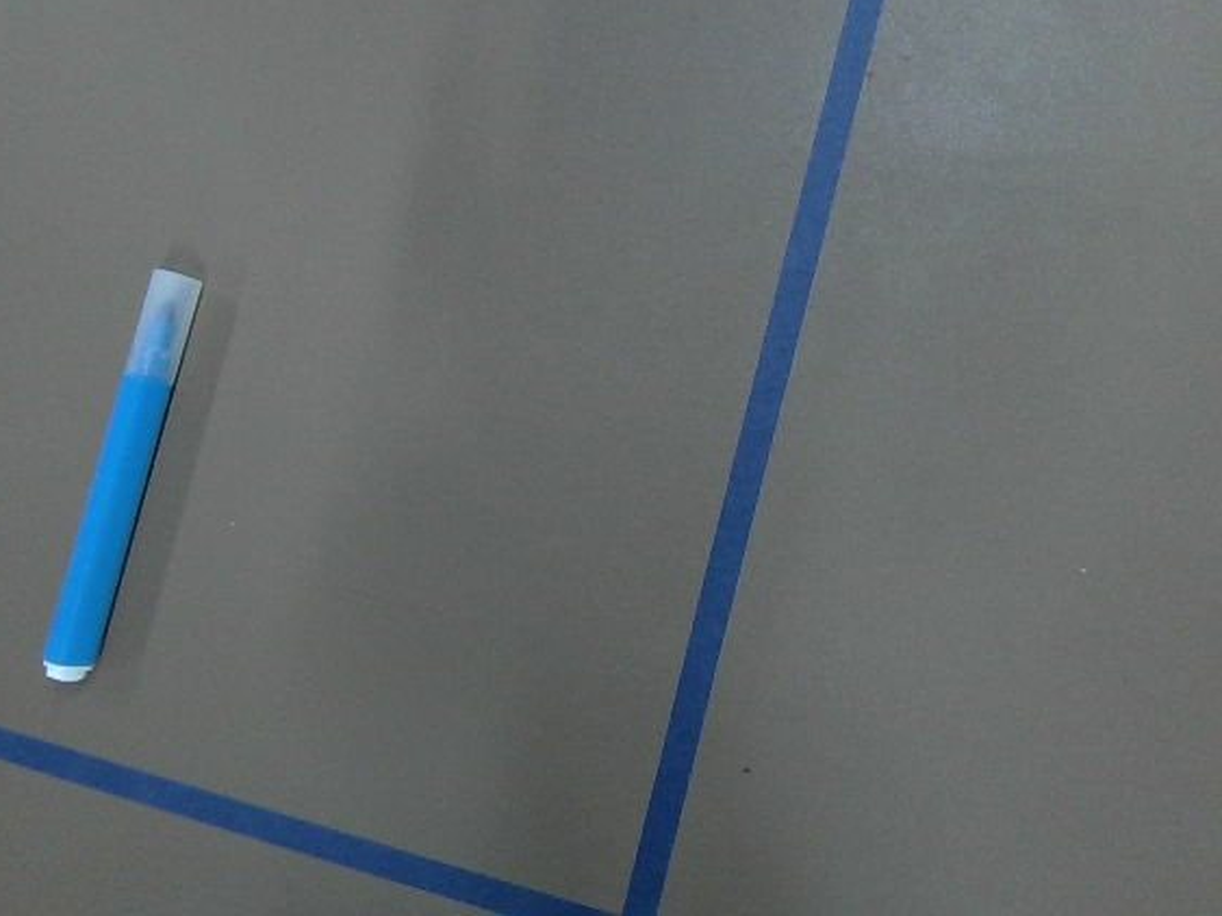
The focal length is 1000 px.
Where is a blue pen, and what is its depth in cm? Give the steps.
Position in the image: (172, 296)
Edge pixels: (64, 680), (177, 274)
Span in pixels = sqrt((177 - 64)^2 + (680 - 274)^2) = 421 px
True span: about 13.2 cm
Distance from the camera = focal length * true span / span in pixels = 1000 * 13.2 / 421 = 31.4 cm
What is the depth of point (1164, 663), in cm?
28.9
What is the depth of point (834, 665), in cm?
29.9
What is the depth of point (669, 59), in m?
0.32
